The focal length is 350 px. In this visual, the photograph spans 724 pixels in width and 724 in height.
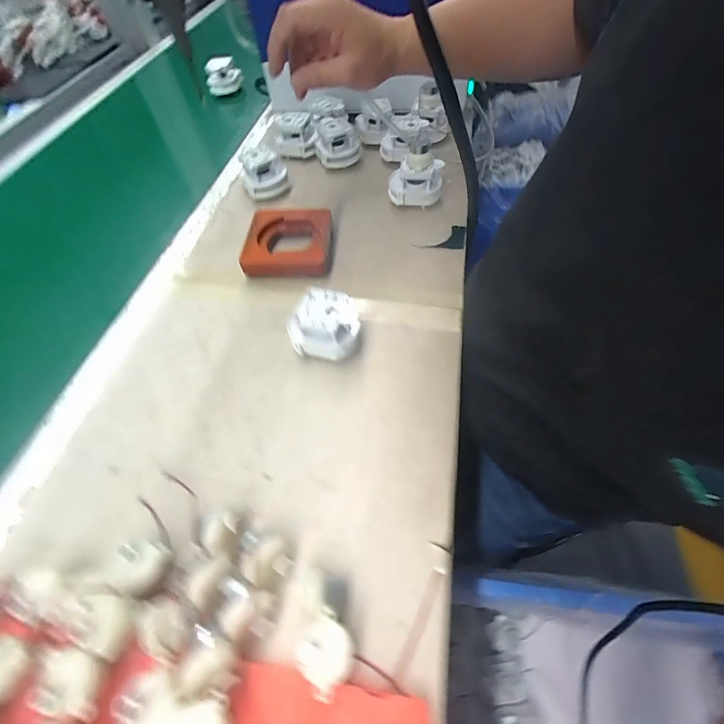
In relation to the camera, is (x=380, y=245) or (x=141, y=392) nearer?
(x=141, y=392)

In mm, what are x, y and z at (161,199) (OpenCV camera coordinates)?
(-633, -512, 1111)

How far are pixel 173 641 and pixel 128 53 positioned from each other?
1159 millimetres

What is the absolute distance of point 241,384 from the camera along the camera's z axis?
1.157 feet

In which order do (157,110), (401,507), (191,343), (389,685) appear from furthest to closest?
(157,110), (191,343), (401,507), (389,685)

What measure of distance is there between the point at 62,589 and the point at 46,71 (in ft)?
3.617

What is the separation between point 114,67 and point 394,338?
1.035 meters

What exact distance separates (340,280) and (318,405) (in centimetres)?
16.0

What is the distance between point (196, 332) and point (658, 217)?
0.414m

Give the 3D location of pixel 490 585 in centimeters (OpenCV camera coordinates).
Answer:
(14.6, 25.3, 39.9)

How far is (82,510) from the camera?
294 mm

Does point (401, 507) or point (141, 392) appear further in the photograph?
point (141, 392)

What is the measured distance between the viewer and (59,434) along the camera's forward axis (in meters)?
0.330

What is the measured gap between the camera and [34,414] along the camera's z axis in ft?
2.679

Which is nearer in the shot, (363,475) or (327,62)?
(363,475)

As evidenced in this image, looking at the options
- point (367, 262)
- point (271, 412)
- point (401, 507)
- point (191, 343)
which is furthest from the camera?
point (367, 262)

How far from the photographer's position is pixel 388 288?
16.26 inches

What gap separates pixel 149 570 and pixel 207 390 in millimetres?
156

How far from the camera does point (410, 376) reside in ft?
1.150

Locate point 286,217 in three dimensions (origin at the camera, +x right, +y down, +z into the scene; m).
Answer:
(-0.095, -0.181, 0.442)

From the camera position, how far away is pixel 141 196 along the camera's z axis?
1.040m

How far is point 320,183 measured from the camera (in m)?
0.536

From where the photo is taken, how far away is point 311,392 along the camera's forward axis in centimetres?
34.2
